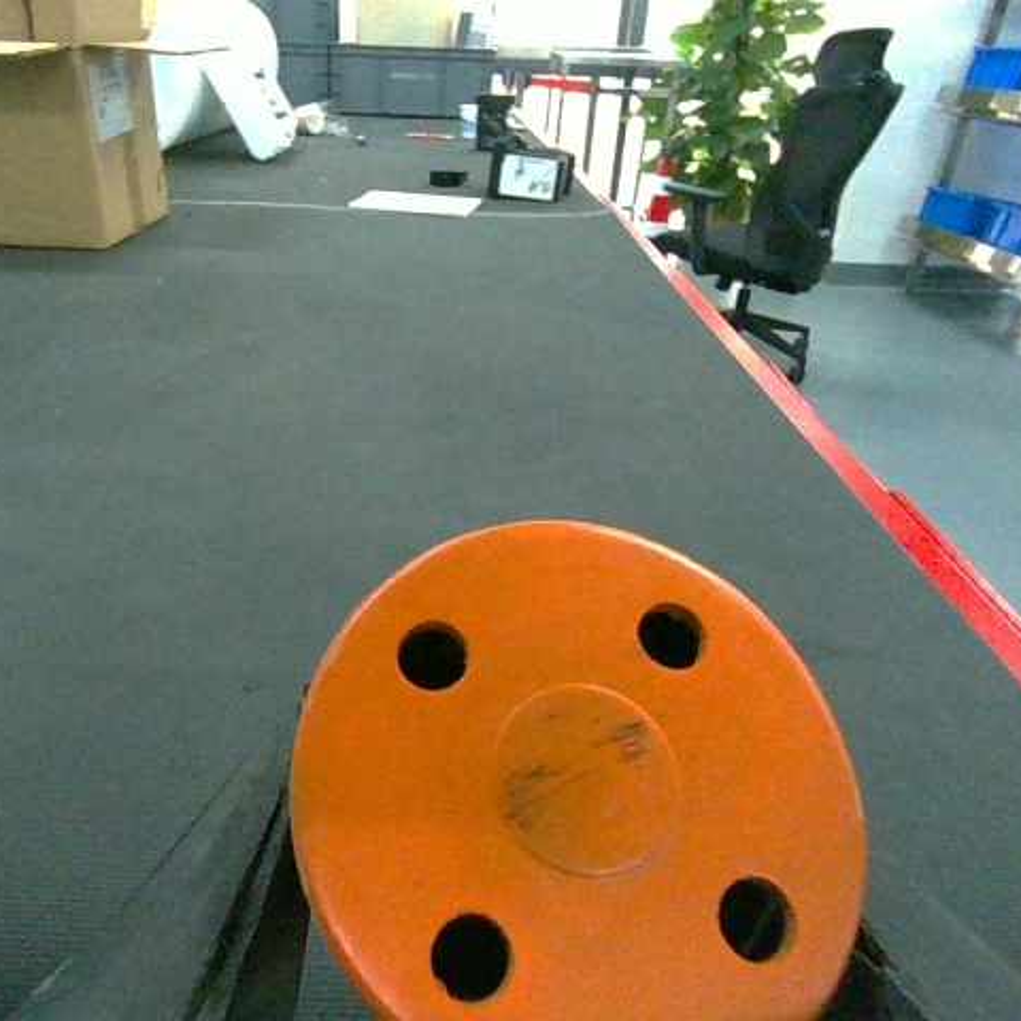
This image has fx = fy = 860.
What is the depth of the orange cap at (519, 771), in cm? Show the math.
Actual span ≈ 4.5 cm
Edge pixels: (294, 771), (851, 771)
Apparent span = 851 - 294 = 557 px
Depth = focal length · actual span / apparent span = 860 · 4.5 / 557 = 6.9 cm
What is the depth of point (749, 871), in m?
0.066
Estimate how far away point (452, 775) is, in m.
0.068
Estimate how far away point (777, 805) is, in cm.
6.7
